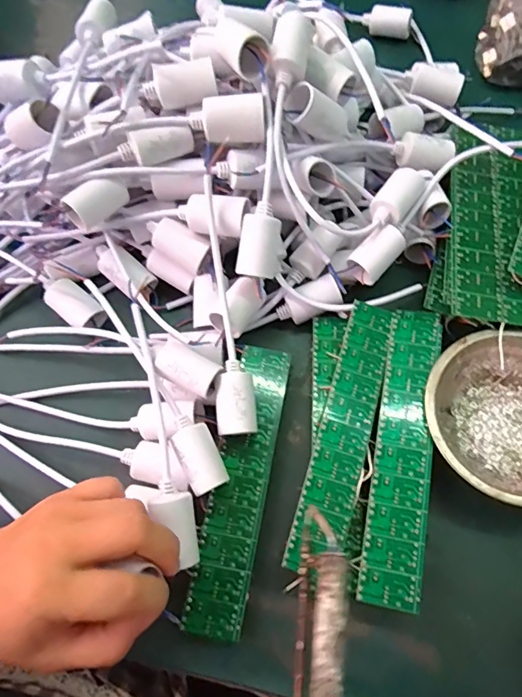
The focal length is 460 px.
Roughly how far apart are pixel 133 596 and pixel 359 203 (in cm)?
34.6

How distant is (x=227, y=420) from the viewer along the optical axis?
0.32 meters

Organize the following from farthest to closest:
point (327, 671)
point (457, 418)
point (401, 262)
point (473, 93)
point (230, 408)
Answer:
1. point (473, 93)
2. point (401, 262)
3. point (457, 418)
4. point (230, 408)
5. point (327, 671)

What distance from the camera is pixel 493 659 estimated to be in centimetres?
29.2

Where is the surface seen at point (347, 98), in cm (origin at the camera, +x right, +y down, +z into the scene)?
(7.1, -20.1, 38.3)

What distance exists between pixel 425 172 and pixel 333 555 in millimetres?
316

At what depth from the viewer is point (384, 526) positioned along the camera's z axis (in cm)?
29.9

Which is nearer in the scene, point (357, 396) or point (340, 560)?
point (340, 560)

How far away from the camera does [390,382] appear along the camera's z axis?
0.34 metres

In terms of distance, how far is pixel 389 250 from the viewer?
369 mm

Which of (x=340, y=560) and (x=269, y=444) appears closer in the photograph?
(x=340, y=560)

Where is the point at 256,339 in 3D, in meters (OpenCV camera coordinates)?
(-0.003, -0.007, 0.392)

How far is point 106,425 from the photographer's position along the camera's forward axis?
1.178 ft

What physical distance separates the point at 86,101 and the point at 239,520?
330 mm

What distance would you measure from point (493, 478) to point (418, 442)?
2.60 inches

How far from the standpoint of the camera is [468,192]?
0.39 metres

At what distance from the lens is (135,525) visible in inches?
9.37

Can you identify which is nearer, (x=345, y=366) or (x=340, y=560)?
(x=340, y=560)

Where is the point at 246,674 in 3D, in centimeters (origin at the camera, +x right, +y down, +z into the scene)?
(-0.9, 21.0, 29.0)

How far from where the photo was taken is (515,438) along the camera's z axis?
34.4cm

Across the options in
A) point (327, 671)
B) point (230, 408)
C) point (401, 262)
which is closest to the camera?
point (327, 671)

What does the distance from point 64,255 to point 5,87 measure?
0.14 metres

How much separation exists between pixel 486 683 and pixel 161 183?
1.383ft
